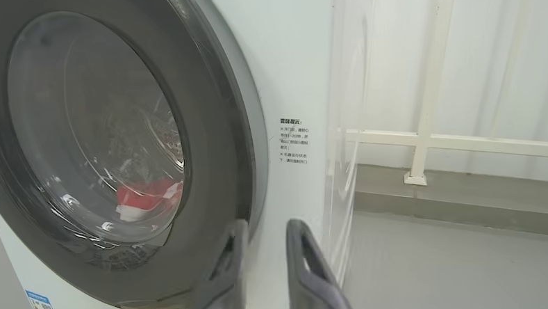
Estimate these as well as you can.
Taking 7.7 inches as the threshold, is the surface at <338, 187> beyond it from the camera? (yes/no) yes
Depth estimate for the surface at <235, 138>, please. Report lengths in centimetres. It's roughly 31.1 centimetres from the lens.
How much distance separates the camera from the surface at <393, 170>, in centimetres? Around 122.2 centimetres.
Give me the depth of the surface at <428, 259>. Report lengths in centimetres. It's roughly 89.7 centimetres from the lens.
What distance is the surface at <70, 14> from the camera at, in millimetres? I'd say 361 millimetres.
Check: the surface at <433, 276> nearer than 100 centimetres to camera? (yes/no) yes
